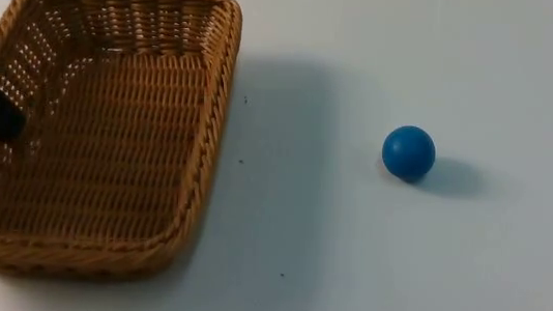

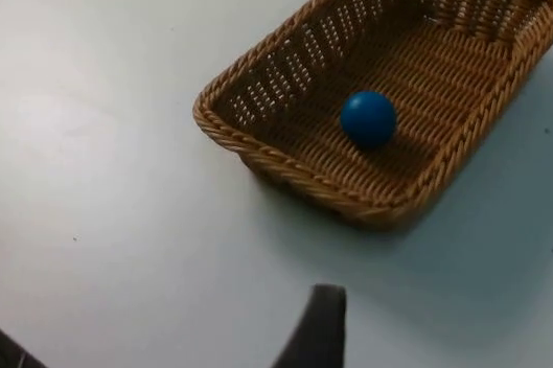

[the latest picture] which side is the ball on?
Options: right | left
right
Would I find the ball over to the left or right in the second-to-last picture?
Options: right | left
right
